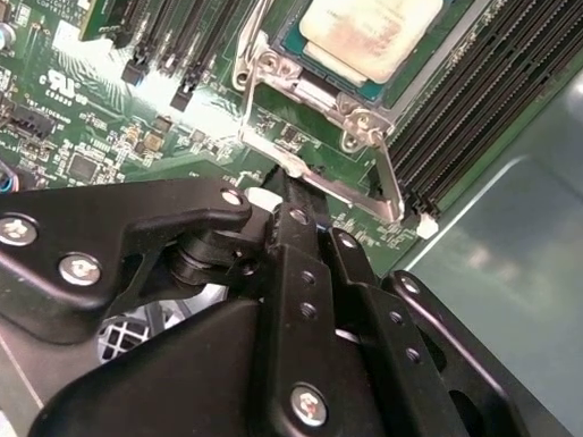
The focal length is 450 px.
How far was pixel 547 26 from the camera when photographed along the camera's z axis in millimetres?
180

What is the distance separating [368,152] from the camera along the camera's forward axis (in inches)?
8.16

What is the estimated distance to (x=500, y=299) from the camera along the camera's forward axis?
0.592 ft

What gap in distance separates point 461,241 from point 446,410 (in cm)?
14.9

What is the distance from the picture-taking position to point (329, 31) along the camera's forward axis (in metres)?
0.17

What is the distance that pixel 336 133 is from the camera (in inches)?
7.93

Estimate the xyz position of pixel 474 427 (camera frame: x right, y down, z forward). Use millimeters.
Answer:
(39, 44, 98)

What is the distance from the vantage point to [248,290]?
0.10 m

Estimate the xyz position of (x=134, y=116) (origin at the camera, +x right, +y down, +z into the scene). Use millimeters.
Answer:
(-68, -44, 191)

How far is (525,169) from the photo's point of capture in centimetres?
19.9

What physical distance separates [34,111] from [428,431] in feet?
0.63

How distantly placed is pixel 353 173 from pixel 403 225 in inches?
1.30

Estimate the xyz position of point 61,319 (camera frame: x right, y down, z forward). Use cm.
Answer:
(-3.3, 1.5, 6.3)

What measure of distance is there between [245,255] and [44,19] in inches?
5.17

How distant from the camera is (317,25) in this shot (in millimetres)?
168

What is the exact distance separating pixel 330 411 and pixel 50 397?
0.126ft

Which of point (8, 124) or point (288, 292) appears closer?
point (288, 292)

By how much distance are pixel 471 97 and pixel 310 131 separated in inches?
2.71

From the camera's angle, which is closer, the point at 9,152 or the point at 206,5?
the point at 206,5

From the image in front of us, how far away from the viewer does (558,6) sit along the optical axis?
0.579ft

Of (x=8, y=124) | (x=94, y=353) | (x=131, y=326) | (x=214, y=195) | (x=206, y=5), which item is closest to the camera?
(x=94, y=353)

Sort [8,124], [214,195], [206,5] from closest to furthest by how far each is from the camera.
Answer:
[214,195] < [206,5] < [8,124]

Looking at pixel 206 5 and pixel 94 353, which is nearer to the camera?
pixel 94 353
